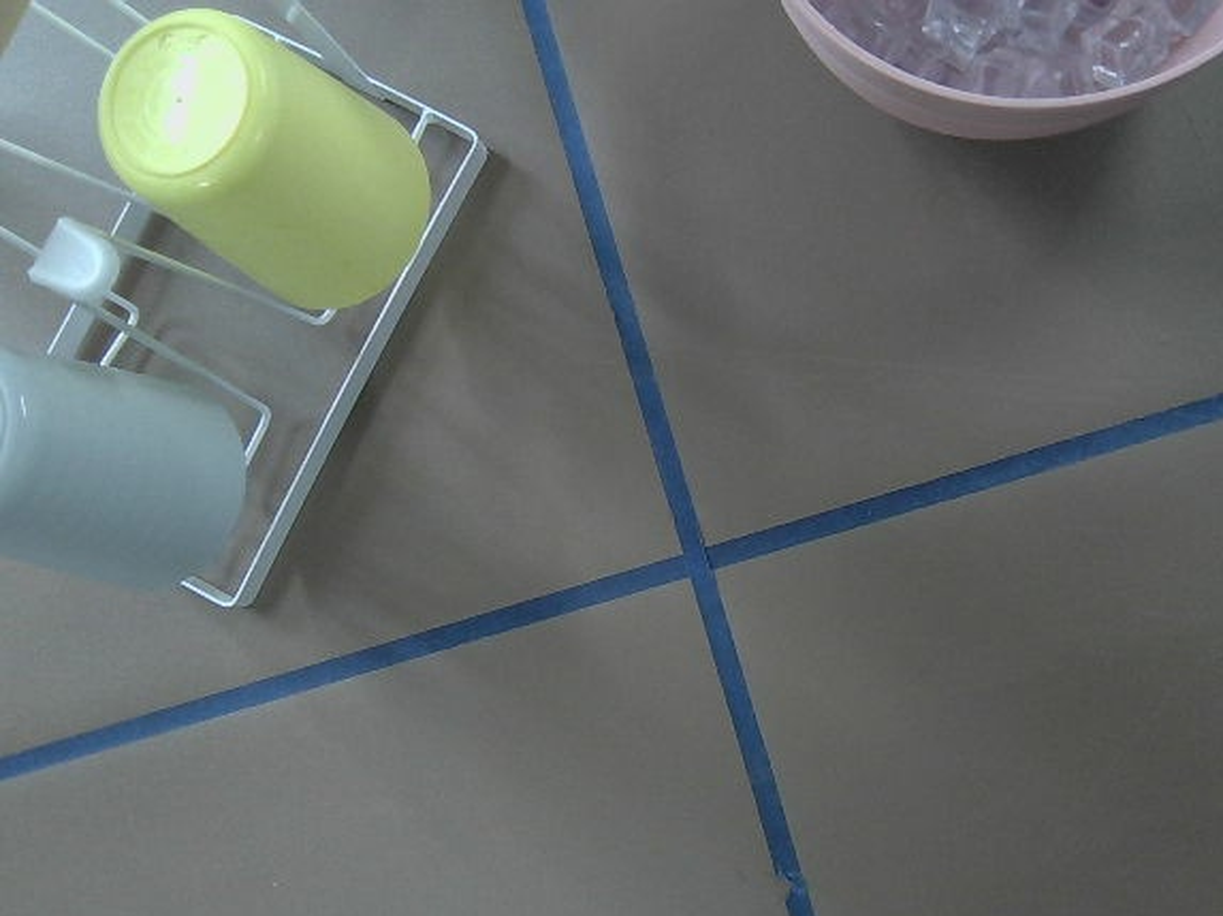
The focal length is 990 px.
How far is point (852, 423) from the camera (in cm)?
40.5
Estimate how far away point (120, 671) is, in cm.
43.0
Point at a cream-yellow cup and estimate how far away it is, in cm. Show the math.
Position in the image: (267, 159)
Edge pixels: (202, 243), (323, 72)
Size in pixels = √((323 − 202)² + (243 − 72)²) = 209 px
Real size ≈ 6.3 cm
Distance from the camera = focal length × real size ÷ size in pixels = 990 × 6.3 ÷ 209 = 29.8 cm
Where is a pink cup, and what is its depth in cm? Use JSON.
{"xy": [942, 107], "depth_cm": 33.2}
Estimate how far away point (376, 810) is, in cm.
41.6
